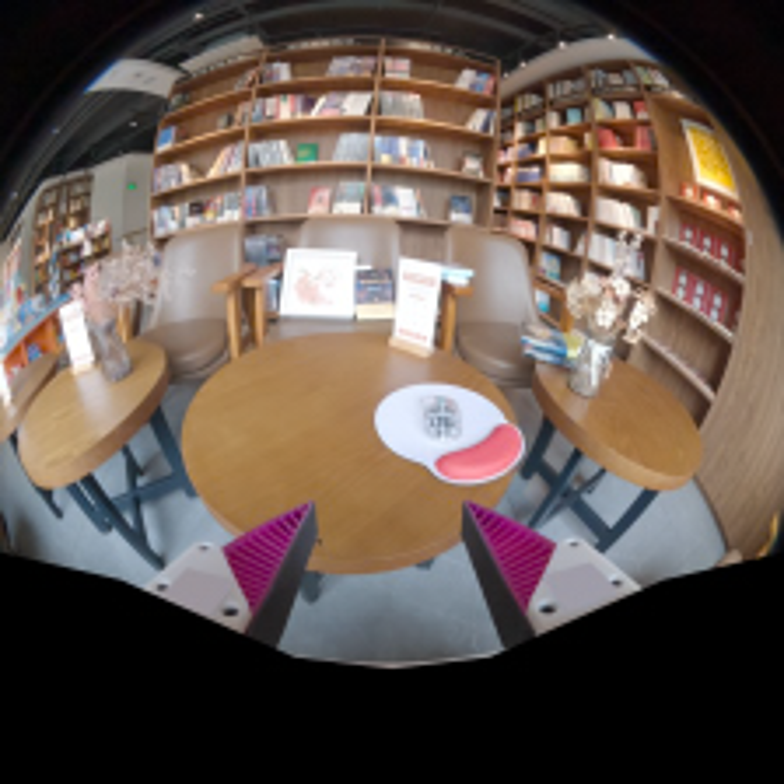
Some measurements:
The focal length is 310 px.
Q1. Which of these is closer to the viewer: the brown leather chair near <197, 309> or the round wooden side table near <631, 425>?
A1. The round wooden side table.

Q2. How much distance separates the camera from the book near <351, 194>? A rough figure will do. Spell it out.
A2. One thousand seven hundred fifty-seven millimetres.

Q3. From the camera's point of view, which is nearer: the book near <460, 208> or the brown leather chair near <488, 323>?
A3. The brown leather chair.

